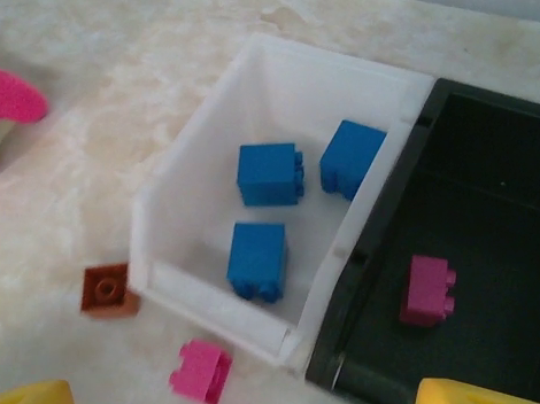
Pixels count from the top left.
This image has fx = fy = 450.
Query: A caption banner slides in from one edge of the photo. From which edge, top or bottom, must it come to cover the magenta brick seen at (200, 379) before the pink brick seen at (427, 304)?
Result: bottom
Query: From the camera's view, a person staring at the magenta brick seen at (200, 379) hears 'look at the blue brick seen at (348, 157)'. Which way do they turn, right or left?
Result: right
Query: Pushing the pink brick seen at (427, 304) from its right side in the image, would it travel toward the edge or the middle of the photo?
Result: the middle
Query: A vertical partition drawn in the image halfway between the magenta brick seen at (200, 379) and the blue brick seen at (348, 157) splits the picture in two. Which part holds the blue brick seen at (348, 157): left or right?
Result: right
